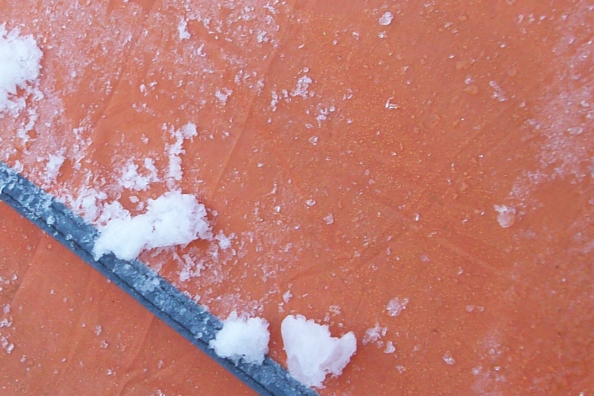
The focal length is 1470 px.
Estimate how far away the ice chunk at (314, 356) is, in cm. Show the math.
Endpoints: (283, 347), (356, 347)
True size ~ 4.1 cm
Size in pixels = 356 - 283 = 73 px
Depth = focal length * true size / size in pixels = 1470 * 4.1 / 73 = 82.6 cm
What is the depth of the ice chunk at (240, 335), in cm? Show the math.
Endpoints: (210, 342), (267, 353)
True size ~ 3.4 cm
Size in pixels = sqrt((267 - 210)**2 + (353 - 342)**2) = 58 px
Depth = focal length * true size / size in pixels = 1470 * 3.4 / 58 = 86.2 cm
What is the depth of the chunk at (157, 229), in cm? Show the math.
Endpoints: (95, 243), (205, 211)
True size ~ 6.9 cm
Size in pixels = sqrt((205 - 95)**2 + (243 - 211)**2) = 115 px
Depth = focal length * true size / size in pixels = 1470 * 6.9 / 115 = 88.2 cm
